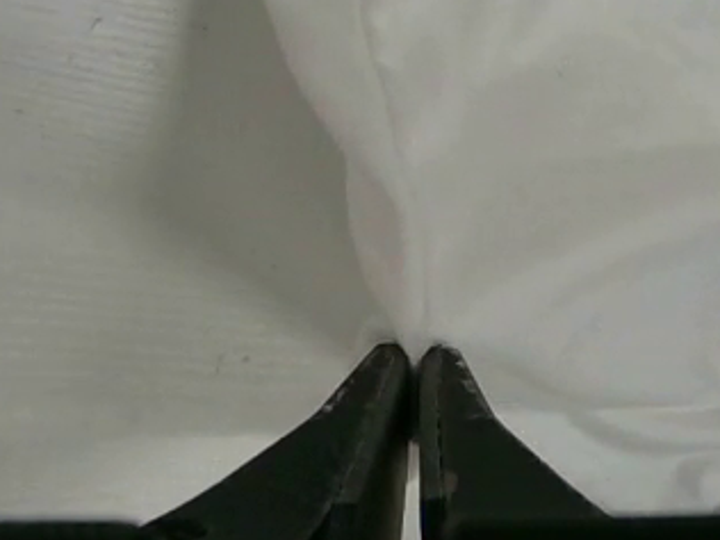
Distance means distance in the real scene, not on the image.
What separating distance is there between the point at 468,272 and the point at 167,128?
10.1cm

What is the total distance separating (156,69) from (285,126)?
0.041 metres

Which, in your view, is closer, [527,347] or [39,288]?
[39,288]

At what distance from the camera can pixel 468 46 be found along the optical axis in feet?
0.884

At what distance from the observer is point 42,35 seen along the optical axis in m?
0.241

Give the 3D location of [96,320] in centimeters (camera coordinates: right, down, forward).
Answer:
(-7.1, 1.4, 24.9)

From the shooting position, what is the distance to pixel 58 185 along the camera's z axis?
244 millimetres

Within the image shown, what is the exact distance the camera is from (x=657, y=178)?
315mm

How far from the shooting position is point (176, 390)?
0.852 ft

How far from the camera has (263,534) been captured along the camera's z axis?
0.242ft

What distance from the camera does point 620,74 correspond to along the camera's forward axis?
30.4 cm

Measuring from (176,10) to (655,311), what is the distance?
192mm

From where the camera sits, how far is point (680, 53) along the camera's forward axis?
0.317 metres

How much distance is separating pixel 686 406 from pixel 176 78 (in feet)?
0.694

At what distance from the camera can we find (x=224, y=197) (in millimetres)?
264

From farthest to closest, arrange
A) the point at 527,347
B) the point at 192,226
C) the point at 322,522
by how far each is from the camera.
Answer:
the point at 527,347 > the point at 192,226 > the point at 322,522

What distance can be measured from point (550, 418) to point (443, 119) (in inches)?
4.27

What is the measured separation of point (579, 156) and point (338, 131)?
0.098 m

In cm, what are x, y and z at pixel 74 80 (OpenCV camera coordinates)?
(-7.6, -5.1, 24.5)

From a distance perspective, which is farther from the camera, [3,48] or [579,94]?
[579,94]

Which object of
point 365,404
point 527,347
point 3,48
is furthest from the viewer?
point 527,347

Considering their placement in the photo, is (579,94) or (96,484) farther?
(579,94)

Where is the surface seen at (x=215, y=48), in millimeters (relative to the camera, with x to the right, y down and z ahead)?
(-41, -64, 261)
